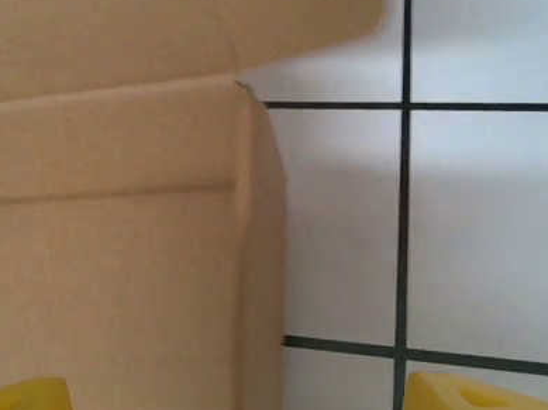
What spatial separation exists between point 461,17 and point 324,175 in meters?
0.097

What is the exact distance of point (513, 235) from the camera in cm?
20.3

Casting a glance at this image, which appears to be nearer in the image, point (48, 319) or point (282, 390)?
point (282, 390)

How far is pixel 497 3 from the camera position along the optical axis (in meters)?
0.250

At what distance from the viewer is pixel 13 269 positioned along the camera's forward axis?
222mm

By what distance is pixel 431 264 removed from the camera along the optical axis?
20.2 centimetres

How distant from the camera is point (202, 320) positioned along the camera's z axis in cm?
20.3

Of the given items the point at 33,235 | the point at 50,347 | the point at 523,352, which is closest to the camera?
the point at 523,352

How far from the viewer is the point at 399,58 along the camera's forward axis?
244 mm

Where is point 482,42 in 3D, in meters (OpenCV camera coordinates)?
(0.087, -0.068, 0.242)

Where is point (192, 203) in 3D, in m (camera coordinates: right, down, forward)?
(-0.034, -0.001, 0.225)

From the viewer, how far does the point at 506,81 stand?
231 mm

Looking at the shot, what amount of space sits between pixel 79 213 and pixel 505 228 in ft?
0.544

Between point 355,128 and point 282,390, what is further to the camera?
point 355,128

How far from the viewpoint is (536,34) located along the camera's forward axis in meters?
0.240

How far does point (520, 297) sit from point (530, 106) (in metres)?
0.079

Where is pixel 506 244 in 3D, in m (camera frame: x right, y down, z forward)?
(0.080, 0.014, 0.202)

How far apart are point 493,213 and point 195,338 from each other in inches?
4.59

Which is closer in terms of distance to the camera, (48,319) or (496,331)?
(496,331)

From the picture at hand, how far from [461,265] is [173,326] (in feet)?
0.343

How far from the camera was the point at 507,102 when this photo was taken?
0.745ft

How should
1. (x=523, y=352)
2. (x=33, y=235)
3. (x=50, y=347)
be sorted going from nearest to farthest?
(x=523, y=352) < (x=50, y=347) < (x=33, y=235)

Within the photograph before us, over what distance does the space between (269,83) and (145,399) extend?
141mm
